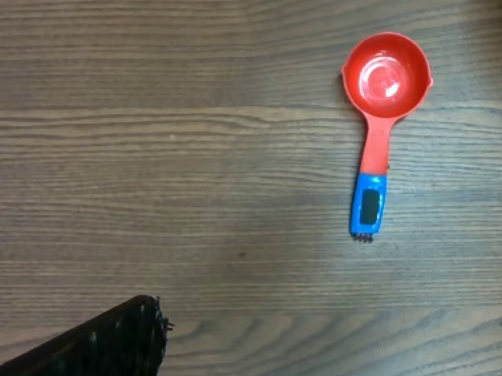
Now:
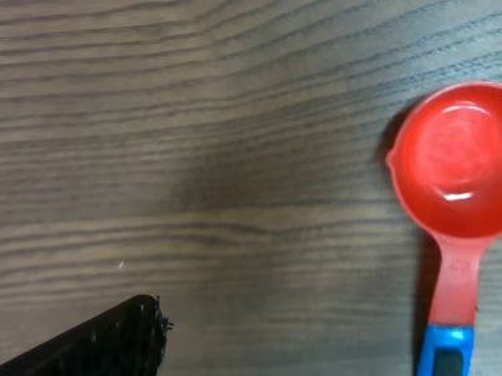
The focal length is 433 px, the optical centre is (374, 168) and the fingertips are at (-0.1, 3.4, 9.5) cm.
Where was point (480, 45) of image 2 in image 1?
[396, 28]
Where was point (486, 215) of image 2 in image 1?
[394, 107]
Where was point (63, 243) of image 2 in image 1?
[137, 121]
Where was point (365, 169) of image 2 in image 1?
[328, 90]
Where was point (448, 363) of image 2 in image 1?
[370, 199]
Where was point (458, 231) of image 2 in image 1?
[378, 113]
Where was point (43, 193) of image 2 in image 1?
[130, 90]
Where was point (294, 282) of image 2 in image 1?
[280, 154]
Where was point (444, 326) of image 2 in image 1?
[369, 174]
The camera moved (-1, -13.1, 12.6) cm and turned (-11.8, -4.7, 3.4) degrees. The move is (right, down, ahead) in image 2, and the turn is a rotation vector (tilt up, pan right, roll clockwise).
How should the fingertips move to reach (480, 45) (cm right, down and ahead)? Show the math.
Match in image 1: (396, 28)
Lens distortion: small
Without the rotation = (396, 28) rotated by (11.8, 4.7, -3.4) degrees = (424, -83)
Shift in y = -83 - 45 = -128 px
Pixels from centre = -83 - 168 = -251 px
Depth = (focal length × move down - pixels from centre × move ahead) / shift = (433 × (-13.1) - (-251) × 12.6) / (-128) = (-5672.3 - (-3162.6)) / (-128) = -2509.7 / (-128) = 19.6 cm
Right of the camera = (x - centre x) × depth / focal length = (480 - 374) × 19.6 / 433 = 4.8 cm
Down from the camera = (y - centre y) × depth / focal length = (45 - 168) × 19.6 / 433 = -5.6 cm
Offset = (right, down, depth) - fingertips = (4.8, -5.6, 19.6) - (-0.1, 3.4, 9.5) = (4.9, -9.0, 10.1) cm
Between the fingers? no
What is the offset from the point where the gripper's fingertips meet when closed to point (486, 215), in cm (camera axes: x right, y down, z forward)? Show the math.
Match in image 1: (394, 107)
Lens distortion: small
Without the rotation = (394, 107) rotated by (11.8, 4.7, -3.4) degrees = (425, 9)
Shift in y = 9 - 215 = -206 px
Pixels from centre = 9 - 168 = -159 px
Depth = (focal length × move down - pixels from centre × move ahead) / shift = (433 × (-13.1) - (-159) × 12.6) / (-206) = (-5672.3 - (-2003.4)) / (-206) = -3668.9 / (-206) = 17.8 cm
Right of the camera = (x - centre x) × depth / focal length = (486 - 374) × 17.8 / 433 = 4.6 cm
Down from the camera = (y - centre y) × depth / focal length = (215 - 168) × 17.8 / 433 = 1.9 cm
Offset = (right, down, depth) - fingertips = (4.6, 1.9, 17.8) - (-0.1, 3.4, 9.5) = (4.7, -1.5, 8.3) cm
Between the fingers? no
